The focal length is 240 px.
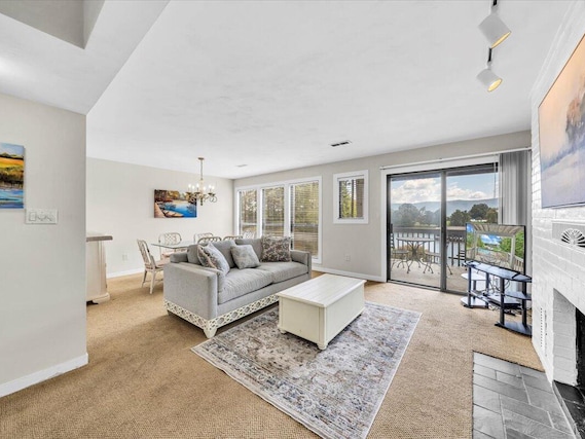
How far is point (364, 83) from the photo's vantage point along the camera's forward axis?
211 centimetres

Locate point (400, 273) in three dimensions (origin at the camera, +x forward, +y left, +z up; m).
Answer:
(4.49, -2.04, -1.03)

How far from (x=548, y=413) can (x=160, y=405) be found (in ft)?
8.24

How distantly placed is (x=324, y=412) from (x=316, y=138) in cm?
317

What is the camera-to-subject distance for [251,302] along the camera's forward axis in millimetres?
2912

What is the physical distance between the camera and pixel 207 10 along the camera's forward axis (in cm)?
136

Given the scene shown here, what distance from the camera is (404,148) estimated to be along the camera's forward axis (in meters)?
4.08

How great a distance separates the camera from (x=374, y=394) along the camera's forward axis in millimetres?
1685

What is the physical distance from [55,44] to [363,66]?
1.92 metres

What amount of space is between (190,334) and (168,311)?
2.24 feet

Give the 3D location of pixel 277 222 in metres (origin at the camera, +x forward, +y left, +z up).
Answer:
(6.24, 0.40, -0.08)

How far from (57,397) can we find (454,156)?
5101 millimetres

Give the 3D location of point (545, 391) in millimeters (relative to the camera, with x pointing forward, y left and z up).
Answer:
(1699, -1813, -1230)

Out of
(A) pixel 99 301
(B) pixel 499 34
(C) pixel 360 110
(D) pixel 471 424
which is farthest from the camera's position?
(A) pixel 99 301

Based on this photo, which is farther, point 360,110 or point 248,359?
point 360,110

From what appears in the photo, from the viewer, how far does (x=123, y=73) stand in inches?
77.0

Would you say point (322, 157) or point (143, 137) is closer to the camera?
point (143, 137)

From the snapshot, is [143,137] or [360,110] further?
[143,137]

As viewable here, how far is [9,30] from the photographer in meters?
1.16

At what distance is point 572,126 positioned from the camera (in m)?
1.29

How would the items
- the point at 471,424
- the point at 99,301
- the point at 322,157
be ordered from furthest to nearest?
the point at 322,157 → the point at 99,301 → the point at 471,424

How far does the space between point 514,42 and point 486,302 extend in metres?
2.76

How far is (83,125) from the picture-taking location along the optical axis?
79.3 inches
